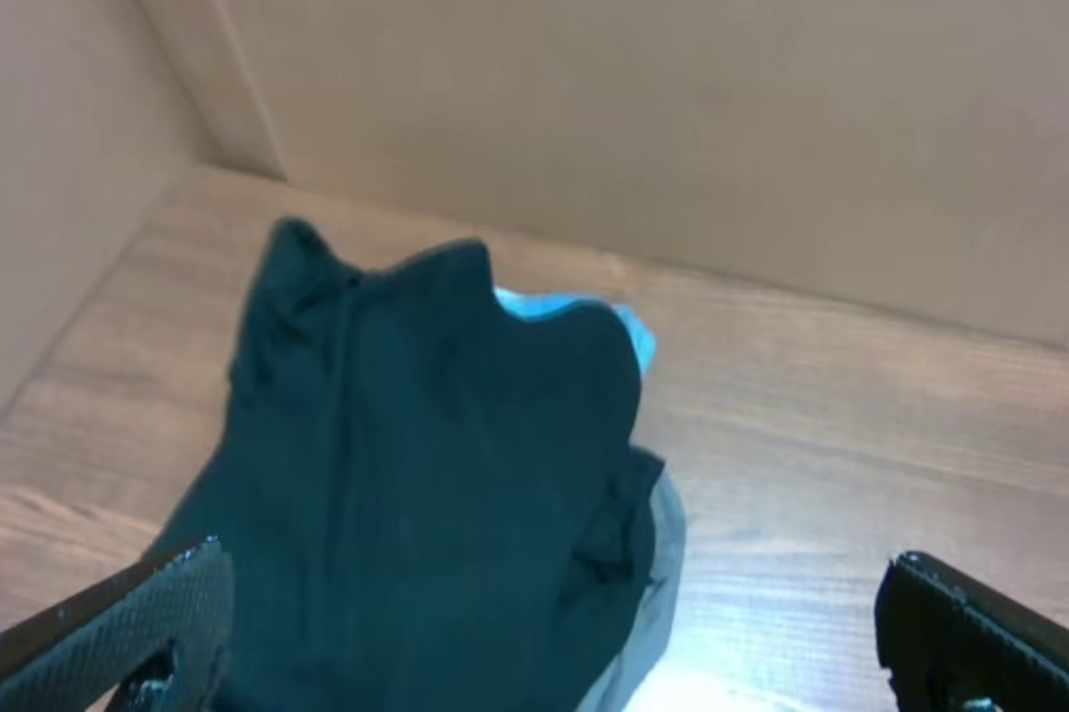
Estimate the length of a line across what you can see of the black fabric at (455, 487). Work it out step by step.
Real span: about 24.8 cm
Opposite edges: (211, 460), (650, 509)
Span in the image = sqrt((650 - 211)^2 + (509 - 460)^2) = 442 px
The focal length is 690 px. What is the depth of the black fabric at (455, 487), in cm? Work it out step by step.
Distance from the camera = focal length * real span / span in the image = 690 * 24.8 / 442 = 38.7 cm
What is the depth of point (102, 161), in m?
0.637
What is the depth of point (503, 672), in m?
0.350
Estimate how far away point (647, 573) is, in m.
0.408
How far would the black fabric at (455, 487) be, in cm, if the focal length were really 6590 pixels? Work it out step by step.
Distance from the camera = focal length * real span / span in the image = 6590 * 24.8 / 442 = 369.8 cm
